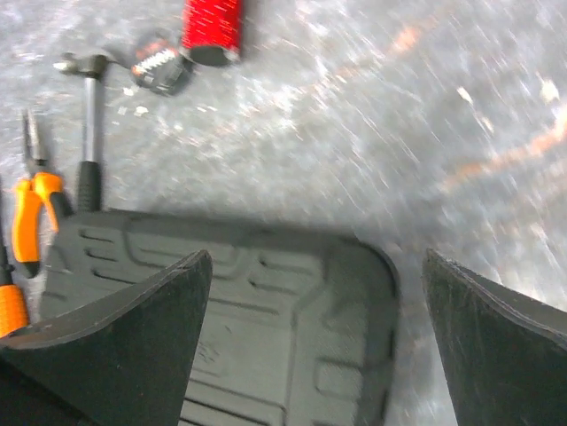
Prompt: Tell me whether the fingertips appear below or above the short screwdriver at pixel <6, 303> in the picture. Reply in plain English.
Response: The fingertips appear above the short screwdriver at pixel <6, 303> in the picture.

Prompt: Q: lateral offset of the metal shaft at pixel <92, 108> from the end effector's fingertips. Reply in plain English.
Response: About 207 mm to the left, I think.

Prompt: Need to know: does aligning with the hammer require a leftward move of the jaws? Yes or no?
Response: yes

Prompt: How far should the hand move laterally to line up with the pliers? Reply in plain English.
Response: Roughly 252 mm to the left for the pliers.

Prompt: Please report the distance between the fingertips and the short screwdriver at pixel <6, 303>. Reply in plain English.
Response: 359 mm.

